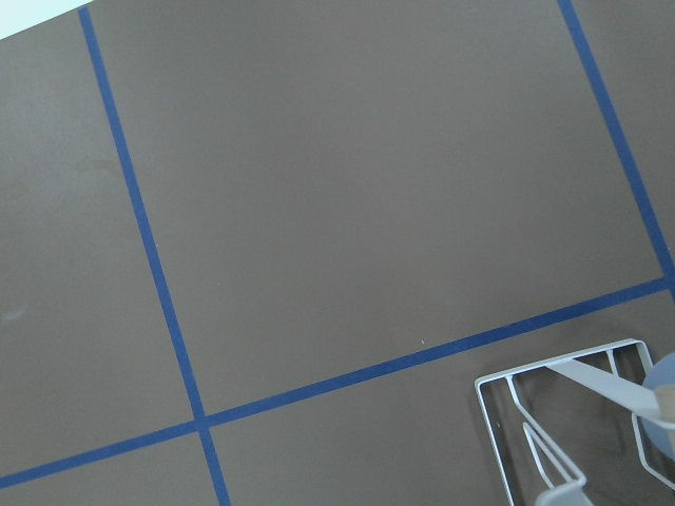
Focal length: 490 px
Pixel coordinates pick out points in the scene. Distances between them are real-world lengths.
Let me check the distance from the point at (416, 380) to the point at (339, 35).
Best guess: 301 mm.
Let me check the distance from the point at (457, 207) to the point at (134, 178).
Best guess: 288 mm.
Let me check the distance from the point at (40, 414) to the point at (248, 207).
Best guess: 270 mm.
800 mm — is the point at (457, 207) closer than that to the camera? Reply YES or NO.
YES
The point at (40, 414) is how far from the camera?
Somewhere near 445 mm.
Quick one: depth of the point at (449, 111)?
It's about 408 mm away.
From where this photo was taken, how far away is the point at (134, 178)?
Roughly 445 mm.
